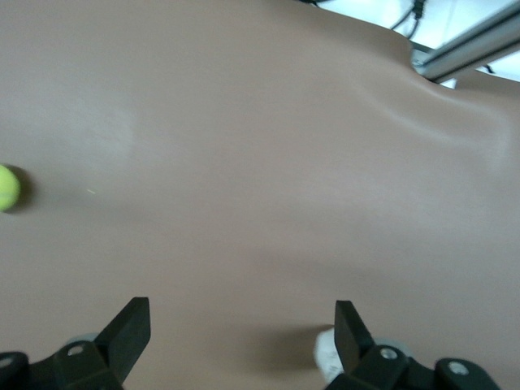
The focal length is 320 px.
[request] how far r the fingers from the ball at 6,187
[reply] 16.2 in.
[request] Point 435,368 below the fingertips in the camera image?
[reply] Yes.
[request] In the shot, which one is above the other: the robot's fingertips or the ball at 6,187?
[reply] The ball at 6,187.
